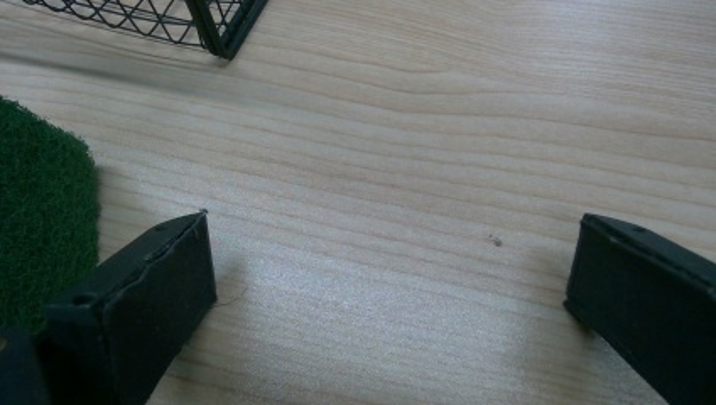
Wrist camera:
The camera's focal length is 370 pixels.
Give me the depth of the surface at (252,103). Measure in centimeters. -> 12.5 cm.
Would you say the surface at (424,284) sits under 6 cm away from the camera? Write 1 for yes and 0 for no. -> 0
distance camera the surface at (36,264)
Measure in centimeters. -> 8.2 cm.
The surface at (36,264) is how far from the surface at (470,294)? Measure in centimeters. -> 10.3 cm.
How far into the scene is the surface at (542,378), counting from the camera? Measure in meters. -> 0.086 m.
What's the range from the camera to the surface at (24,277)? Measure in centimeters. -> 7.8 cm.
